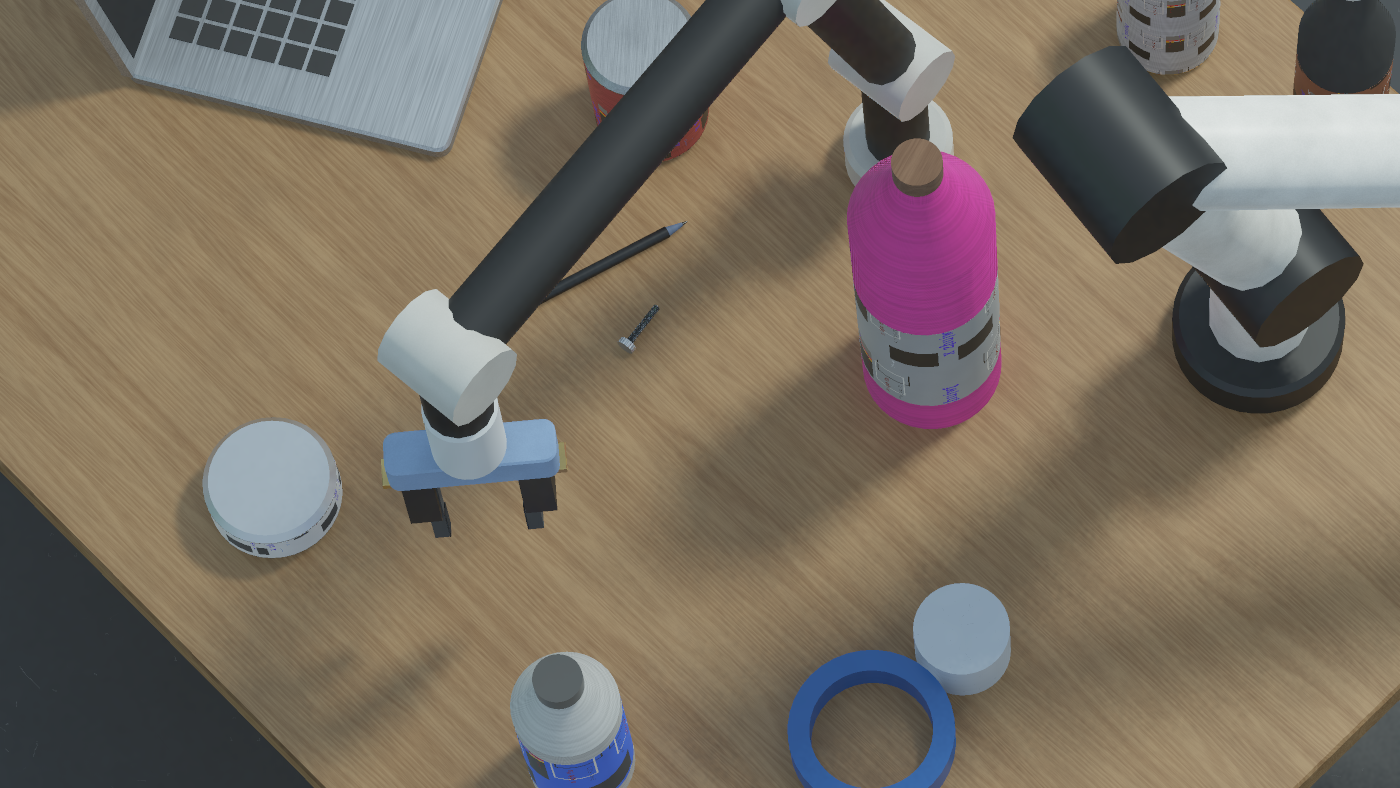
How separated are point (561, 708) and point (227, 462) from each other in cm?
32.3

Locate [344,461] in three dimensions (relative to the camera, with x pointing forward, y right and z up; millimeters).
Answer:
(3276, -226, -43)

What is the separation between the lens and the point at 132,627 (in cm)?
389.2

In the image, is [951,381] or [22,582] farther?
[22,582]

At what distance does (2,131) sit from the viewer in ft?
11.09

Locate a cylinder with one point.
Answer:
(962, 638)

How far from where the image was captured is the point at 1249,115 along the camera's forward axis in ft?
9.34

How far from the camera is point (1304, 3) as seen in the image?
13.177 feet

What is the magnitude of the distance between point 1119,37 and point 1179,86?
5.0 cm

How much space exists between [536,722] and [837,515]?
278mm

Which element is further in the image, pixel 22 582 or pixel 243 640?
pixel 22 582

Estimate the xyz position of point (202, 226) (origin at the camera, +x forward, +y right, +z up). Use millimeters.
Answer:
(3344, -322, 108)

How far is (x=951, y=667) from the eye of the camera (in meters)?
3.15

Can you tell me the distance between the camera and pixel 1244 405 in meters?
3.23

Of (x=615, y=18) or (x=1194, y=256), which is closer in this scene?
(x=1194, y=256)

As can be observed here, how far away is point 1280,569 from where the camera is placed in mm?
3205

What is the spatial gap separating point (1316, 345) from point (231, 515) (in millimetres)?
686

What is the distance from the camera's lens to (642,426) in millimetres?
3271
